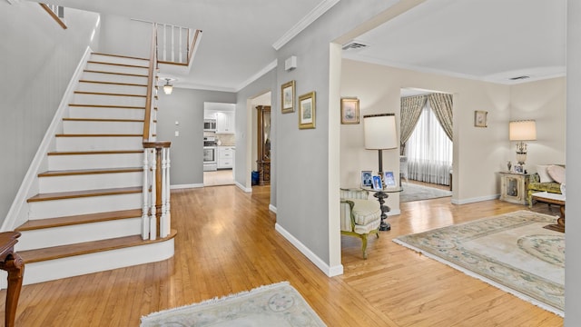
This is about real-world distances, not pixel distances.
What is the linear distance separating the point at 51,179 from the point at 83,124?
0.99 meters

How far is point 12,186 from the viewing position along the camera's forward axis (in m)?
2.46

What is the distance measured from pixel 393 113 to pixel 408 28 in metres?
1.58

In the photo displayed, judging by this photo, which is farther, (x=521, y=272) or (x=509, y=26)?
(x=509, y=26)

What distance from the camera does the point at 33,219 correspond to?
262 cm

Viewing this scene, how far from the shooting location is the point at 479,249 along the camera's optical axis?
310 centimetres

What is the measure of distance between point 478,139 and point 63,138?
7082 millimetres

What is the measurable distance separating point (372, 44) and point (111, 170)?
3.63 m

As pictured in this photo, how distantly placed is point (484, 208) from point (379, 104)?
2.88 meters

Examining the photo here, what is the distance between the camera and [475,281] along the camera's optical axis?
2426 mm

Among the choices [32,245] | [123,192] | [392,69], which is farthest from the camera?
[392,69]

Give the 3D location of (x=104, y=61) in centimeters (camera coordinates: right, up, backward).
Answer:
(-329, 181, -480)

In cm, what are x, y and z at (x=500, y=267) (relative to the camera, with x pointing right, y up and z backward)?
(206, -102, -265)

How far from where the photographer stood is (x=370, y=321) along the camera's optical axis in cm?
186

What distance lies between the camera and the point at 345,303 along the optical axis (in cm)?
206

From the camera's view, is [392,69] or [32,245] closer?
[32,245]

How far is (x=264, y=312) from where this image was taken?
194cm

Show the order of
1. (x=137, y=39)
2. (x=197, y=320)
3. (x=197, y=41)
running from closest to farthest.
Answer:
(x=197, y=320) < (x=197, y=41) < (x=137, y=39)

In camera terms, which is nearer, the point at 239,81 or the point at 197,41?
the point at 197,41

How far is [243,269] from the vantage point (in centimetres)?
260

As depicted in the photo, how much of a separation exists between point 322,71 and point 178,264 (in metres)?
2.37

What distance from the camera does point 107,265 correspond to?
2529 millimetres

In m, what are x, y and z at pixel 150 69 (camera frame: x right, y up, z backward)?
(-2.01, 1.35, -3.87)
